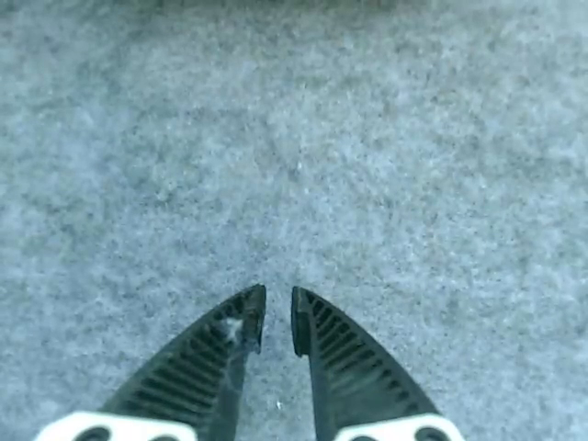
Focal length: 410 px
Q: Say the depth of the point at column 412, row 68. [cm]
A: Looks like 15.3 centimetres.
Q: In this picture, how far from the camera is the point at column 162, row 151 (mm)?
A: Roughly 148 millimetres from the viewpoint.
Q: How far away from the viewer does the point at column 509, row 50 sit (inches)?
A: Maybe 6.1 inches.
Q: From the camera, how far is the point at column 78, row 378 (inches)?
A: About 5.3 inches from the camera.
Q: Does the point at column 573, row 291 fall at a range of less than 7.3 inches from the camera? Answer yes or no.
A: Yes
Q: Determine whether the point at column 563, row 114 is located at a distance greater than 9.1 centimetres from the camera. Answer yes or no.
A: Yes
